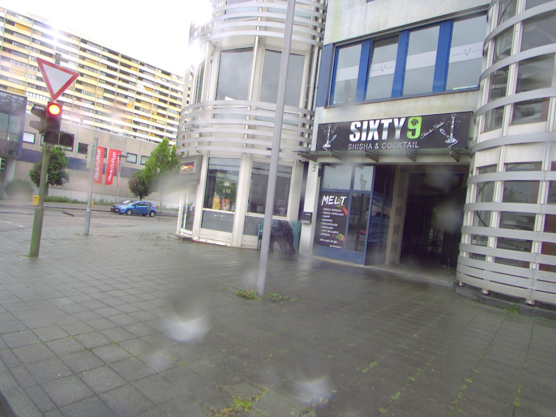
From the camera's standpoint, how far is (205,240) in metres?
13.0

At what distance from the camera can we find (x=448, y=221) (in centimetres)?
1475

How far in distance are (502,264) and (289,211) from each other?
6.77 m

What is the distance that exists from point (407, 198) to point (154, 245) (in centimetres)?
907

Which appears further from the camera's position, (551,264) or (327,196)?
(327,196)

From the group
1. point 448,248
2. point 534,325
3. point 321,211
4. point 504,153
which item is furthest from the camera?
point 448,248

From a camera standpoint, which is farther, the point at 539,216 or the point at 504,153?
the point at 504,153

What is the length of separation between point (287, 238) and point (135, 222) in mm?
15949

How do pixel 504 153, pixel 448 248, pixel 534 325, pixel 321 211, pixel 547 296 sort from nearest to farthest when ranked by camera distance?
pixel 534 325, pixel 547 296, pixel 504 153, pixel 321 211, pixel 448 248

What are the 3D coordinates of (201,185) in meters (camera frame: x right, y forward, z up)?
(-2.98, 13.15, 0.85)

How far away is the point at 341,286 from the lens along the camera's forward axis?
7189mm

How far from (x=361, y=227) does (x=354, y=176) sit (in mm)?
1584

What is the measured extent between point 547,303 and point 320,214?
6603 mm

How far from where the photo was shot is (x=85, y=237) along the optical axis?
11.2m

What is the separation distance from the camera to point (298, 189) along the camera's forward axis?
501 inches

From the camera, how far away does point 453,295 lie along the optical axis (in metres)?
7.42

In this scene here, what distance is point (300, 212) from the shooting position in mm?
12929

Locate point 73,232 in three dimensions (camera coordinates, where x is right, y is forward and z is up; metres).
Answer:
(-7.45, 12.17, -0.86)

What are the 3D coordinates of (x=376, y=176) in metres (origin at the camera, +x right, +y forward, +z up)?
(3.08, 10.90, 0.97)

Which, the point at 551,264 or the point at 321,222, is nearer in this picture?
the point at 551,264

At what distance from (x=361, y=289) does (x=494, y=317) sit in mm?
2276

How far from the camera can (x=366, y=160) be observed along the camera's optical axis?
35.2 ft

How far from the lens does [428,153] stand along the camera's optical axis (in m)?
9.67
